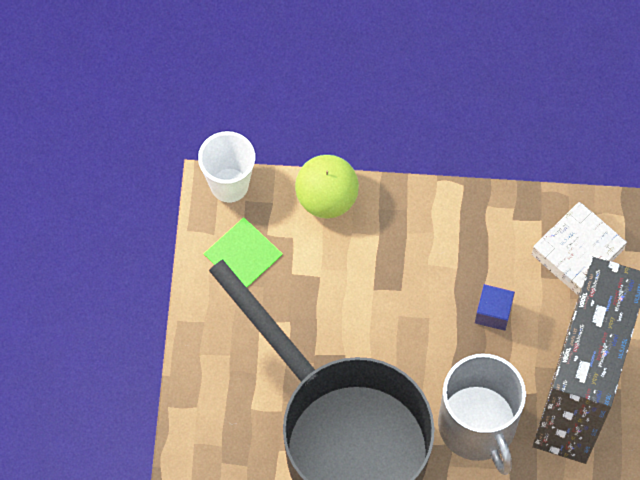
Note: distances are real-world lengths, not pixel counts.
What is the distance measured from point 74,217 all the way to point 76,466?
0.44 metres

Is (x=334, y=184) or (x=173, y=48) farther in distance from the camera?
(x=173, y=48)

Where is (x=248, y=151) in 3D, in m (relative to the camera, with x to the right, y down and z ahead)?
(-0.086, -0.106, 2.382)

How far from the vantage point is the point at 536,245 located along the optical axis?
2.38m

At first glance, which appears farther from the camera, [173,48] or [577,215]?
[173,48]

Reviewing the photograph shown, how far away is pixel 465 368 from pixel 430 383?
0.300ft

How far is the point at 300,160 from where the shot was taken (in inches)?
133.92

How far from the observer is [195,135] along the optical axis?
134.64 inches

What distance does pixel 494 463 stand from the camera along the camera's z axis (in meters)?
2.27

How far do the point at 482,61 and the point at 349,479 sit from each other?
1346 millimetres

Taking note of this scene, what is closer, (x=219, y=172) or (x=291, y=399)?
(x=291, y=399)

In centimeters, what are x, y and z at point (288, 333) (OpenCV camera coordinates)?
(-3.8, 11.2, 236.5)

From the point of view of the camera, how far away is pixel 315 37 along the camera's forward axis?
3493 millimetres

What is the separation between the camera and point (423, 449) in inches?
90.77

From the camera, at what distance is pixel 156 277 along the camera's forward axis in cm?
331.8

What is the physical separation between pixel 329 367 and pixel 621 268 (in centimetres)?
35.1

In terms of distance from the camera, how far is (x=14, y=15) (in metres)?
3.51
